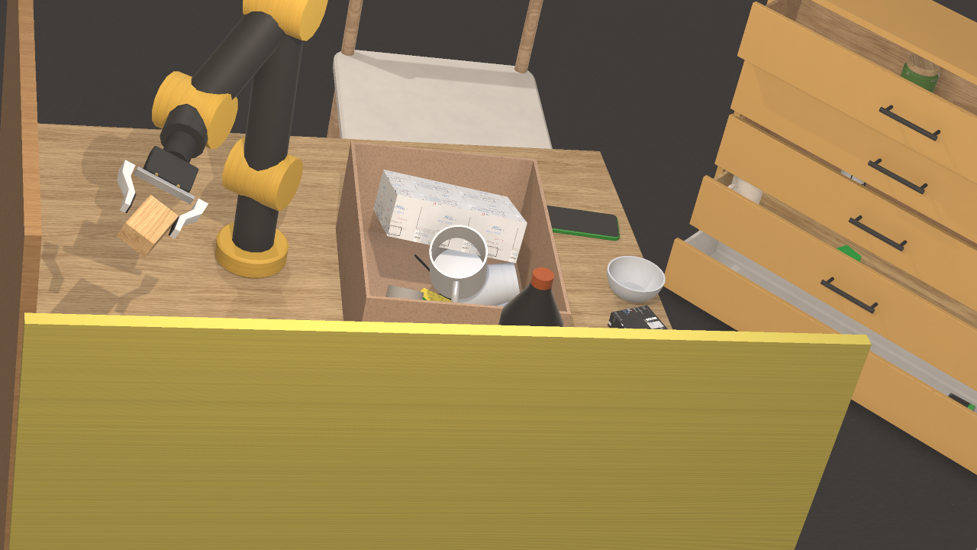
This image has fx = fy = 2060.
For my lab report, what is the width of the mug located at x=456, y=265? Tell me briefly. Around 0.09m across.
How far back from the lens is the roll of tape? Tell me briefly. Somewhere near 3.03m.
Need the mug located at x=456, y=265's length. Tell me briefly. Looks like 0.12m.
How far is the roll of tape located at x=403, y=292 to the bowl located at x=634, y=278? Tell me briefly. My estimate is 0.50m.
